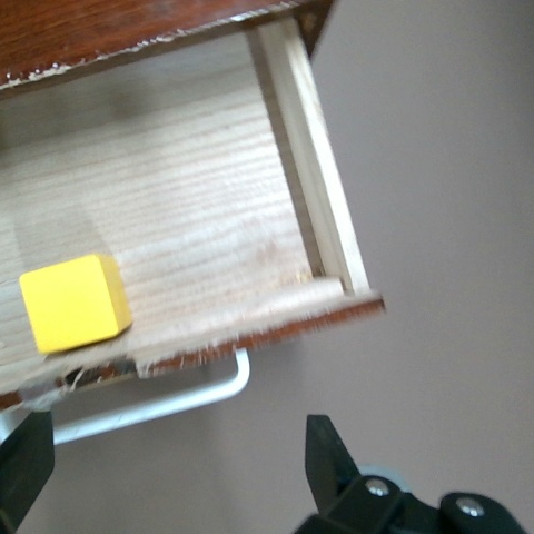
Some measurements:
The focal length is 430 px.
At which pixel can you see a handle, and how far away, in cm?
[176, 401], 27.3cm
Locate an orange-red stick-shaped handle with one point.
The camera can't see the orange-red stick-shaped handle from here.
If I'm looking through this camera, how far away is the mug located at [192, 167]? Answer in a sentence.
The camera can't see the mug from here.
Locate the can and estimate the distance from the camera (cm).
I can't find the can in this picture.
